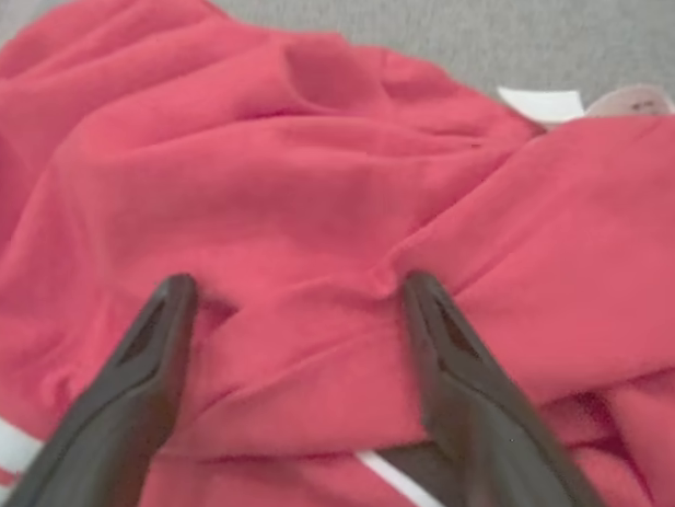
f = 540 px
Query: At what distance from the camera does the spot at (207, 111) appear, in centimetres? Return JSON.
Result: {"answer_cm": 13.7}
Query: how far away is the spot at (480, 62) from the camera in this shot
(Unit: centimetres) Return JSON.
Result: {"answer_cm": 17.5}
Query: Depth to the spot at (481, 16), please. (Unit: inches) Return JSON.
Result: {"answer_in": 7.3}
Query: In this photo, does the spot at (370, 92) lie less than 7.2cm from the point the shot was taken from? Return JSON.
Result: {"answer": false}
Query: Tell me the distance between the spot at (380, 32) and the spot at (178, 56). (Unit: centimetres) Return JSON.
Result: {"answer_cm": 7.5}
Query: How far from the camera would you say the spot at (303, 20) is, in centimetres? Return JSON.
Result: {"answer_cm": 19.6}
